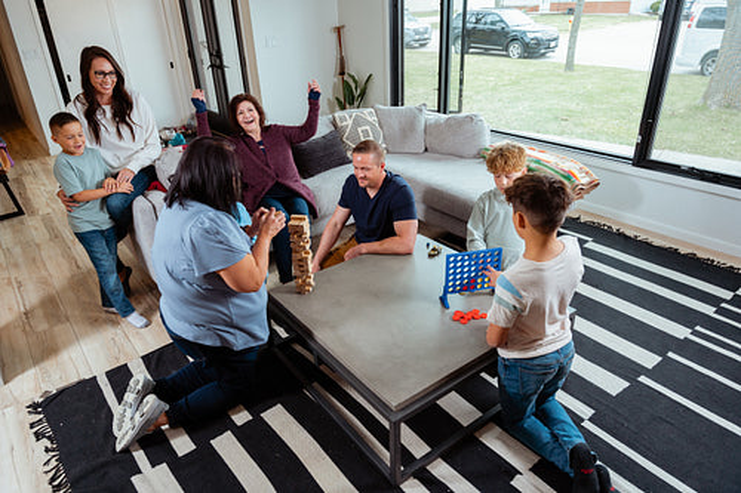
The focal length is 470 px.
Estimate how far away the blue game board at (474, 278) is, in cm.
176.8
